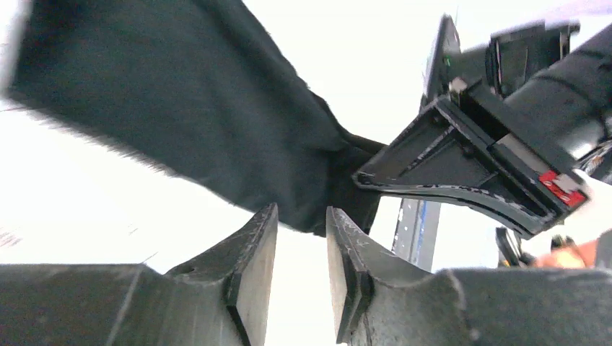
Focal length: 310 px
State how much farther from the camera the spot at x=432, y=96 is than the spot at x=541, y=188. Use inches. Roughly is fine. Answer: 11 inches.
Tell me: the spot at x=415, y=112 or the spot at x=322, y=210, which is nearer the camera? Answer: The spot at x=322, y=210.
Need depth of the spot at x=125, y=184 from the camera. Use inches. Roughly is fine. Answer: 6 inches.
